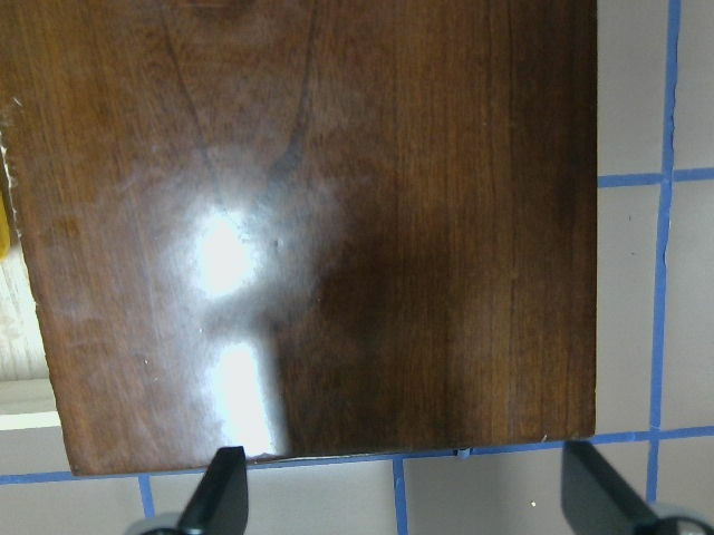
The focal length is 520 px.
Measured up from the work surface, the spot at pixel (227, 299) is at 0.0 centimetres.
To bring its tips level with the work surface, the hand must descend 6.6 centimetres.
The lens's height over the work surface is 21.0 centimetres.
